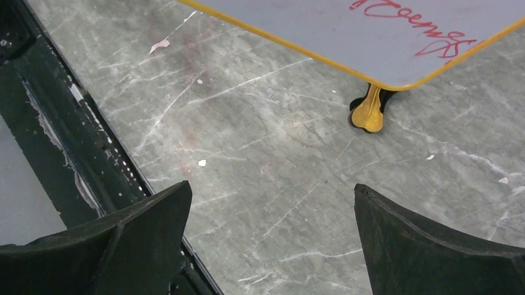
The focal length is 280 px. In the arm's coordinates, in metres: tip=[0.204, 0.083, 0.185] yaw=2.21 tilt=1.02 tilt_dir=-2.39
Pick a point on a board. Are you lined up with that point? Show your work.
Board: pixel (394, 42)
Spot straight below the gripper: (306, 192)
Error right in the image ≈ 0.079 m
Error up in the image ≈ 0.107 m
Image right, in the arm's axes = (cos(yaw), sin(yaw)) = (cos(2.21), sin(2.21)) = (-0.597, 0.803)
Image up, in the arm's axes = (-sin(yaw), cos(yaw)) = (-0.803, -0.597)
Move = error right × image right + error up × image up = 0.079 × (-0.597, 0.803) + 0.107 × (-0.803, -0.597) = (-0.133, 0.000) m
Target = tip + move = (0.204, 0.083) + (-0.133, 0.000) = (0.071, 0.083) m
Length of the move = √((-0.133)² + 0.000²) = 0.133 m
Lined up (within 0.02 m)? 0.133 ≥ 0.02, so no
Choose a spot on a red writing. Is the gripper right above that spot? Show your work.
Red writing: pixel (447, 45)
Spot straight below the gripper: (306, 192)
Error right in the image ≈ 0.116 m
Error up in the image ≈ 0.104 m
Image right, in the arm's axes = (cos(yaw), sin(yaw)) = (cos(2.21), sin(2.21)) = (-0.597, 0.803)
Image up, in the arm's axes = (-sin(yaw), cos(yaw)) = (-0.803, -0.597)
Move = error right × image right + error up × image up = 0.116 × (-0.597, 0.803) + 0.104 × (-0.803, -0.597) = (-0.153, 0.031) m
Target = tip + move = (0.204, 0.083) + (-0.153, 0.031) = (0.051, 0.114) m
Length of the move = √((-0.153)² + 0.031²) = 0.156 m
Lined up (within 0.02 m)? 0.156 ≥ 0.02, so no
